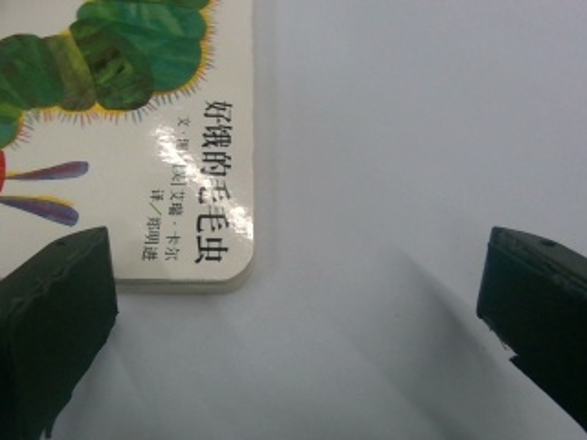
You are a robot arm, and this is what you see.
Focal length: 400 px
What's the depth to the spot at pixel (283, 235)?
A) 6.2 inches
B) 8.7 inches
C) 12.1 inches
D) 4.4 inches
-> D) 4.4 inches
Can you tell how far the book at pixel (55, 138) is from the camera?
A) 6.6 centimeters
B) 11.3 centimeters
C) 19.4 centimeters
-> B) 11.3 centimeters
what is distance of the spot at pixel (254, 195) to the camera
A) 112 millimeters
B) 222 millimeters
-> A) 112 millimeters
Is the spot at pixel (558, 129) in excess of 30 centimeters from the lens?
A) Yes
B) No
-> B) No
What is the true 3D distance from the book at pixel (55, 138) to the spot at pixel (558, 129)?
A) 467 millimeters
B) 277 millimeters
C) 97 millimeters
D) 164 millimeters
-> D) 164 millimeters
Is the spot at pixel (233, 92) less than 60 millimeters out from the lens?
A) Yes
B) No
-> B) No
